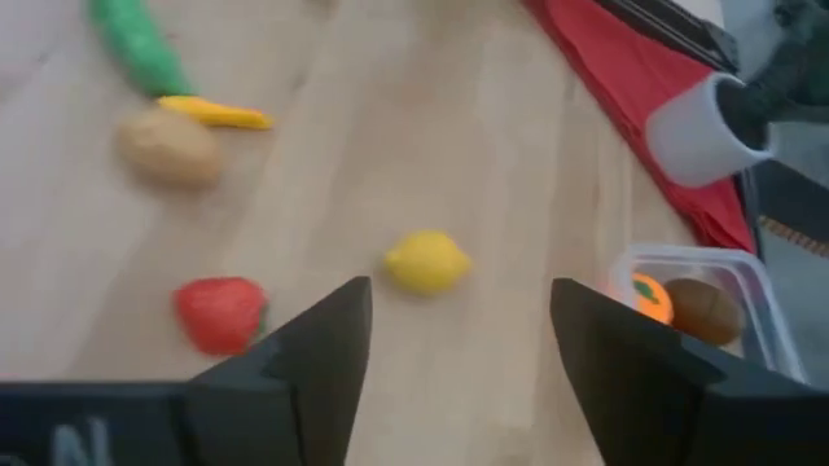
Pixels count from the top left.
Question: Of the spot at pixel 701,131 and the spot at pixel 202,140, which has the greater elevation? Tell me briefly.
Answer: It's the spot at pixel 701,131.

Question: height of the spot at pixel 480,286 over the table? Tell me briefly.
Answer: It's 0.0cm up.

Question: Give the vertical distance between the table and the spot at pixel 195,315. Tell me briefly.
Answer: It's 3.6cm up.

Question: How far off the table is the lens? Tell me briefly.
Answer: It's 27.5cm up.

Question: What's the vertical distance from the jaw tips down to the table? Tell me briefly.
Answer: I'd estimate 17.9cm.

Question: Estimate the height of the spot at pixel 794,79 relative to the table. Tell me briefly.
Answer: Its height is 13.3cm.

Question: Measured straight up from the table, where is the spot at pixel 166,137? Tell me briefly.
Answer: Its height is 3.7cm.

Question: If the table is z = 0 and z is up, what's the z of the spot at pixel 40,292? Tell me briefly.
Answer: Its height is 0.0cm.

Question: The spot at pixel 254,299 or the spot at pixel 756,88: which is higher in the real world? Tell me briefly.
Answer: The spot at pixel 756,88 is higher.

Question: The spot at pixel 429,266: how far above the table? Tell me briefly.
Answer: Its height is 3.5cm.

